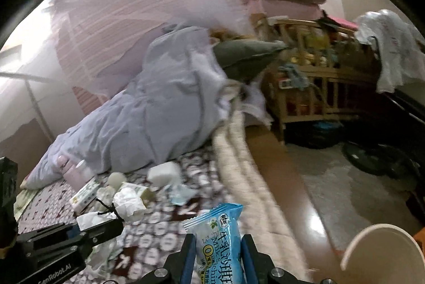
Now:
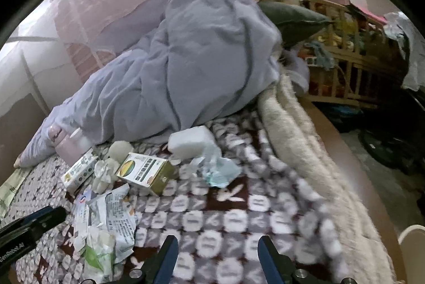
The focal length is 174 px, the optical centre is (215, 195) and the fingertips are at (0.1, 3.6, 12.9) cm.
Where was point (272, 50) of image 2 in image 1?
[219, 95]
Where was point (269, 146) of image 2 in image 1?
[216, 173]
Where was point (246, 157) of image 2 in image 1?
[199, 182]
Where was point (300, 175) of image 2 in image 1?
[228, 192]
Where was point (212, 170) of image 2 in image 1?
[175, 193]
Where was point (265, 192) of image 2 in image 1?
[211, 207]
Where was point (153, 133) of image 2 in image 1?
[140, 167]
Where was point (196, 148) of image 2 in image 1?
[165, 178]
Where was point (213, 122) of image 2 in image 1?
[182, 156]
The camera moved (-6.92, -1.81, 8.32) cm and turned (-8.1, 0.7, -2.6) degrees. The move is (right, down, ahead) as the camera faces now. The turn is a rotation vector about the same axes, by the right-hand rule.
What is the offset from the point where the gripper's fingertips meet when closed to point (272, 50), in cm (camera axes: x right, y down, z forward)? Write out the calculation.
In image 1: (219, 95)
Lens distortion: too large to triangulate
Depth by eye ~ 17.0 cm
Right of the camera ~ 8.0 cm
Down from the camera ~ -20.2 cm
Offset = (right, down, depth) - fingertips = (8.0, -20.2, 17.0) - (0.1, 3.6, 12.9) = (7.9, -23.8, 4.1) cm
Would closing now pinch that exact spot? no
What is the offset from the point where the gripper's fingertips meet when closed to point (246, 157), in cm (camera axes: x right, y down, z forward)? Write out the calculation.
In image 1: (199, 182)
Lens distortion: small
Without the rotation = (199, 182) rotated by (8.1, -0.7, 2.6) degrees = (198, 156)
Parallax in x = 198 - 246 = -48 px
Pixels from centre = 198 - 215 = -17 px
Depth = (focal length * move right - pixels from centre * move ahead) / parallax = (174 * (-6.92) - (-17) * 8.32) / (-48) = (-1204.08 - (-141.44)) / (-48) = -1062.64 / (-48) = 22.1 cm
Right of the camera ~ 4.2 cm
Down from the camera ~ -5.0 cm
Offset = (right, down, depth) - fingertips = (4.2, -5.0, 22.1) - (0.1, 3.6, 12.9) = (4.1, -8.6, 9.2) cm
Would closing now pinch that exact spot? no
